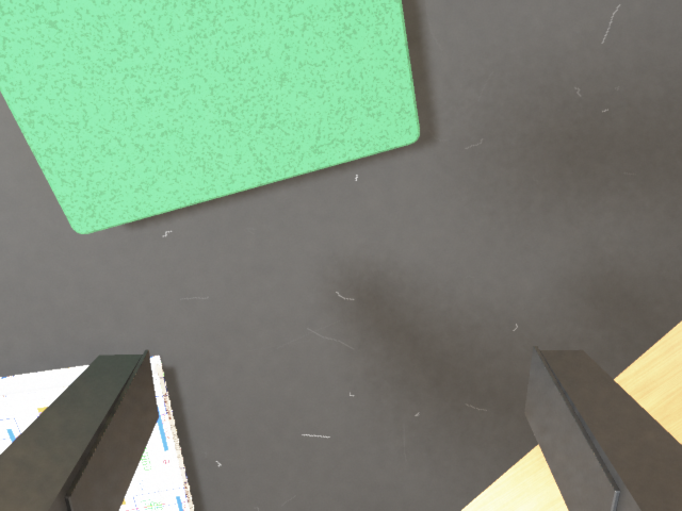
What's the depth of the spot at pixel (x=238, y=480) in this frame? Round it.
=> 29 cm
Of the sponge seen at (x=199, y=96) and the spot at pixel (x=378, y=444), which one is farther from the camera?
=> the spot at pixel (x=378, y=444)
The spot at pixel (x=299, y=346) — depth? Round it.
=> 26 cm
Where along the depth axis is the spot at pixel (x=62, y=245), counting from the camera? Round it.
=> 21 cm
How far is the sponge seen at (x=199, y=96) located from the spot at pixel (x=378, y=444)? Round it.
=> 19 cm
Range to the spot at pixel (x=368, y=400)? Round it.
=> 28 cm
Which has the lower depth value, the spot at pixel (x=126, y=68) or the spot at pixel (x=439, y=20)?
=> the spot at pixel (x=126, y=68)
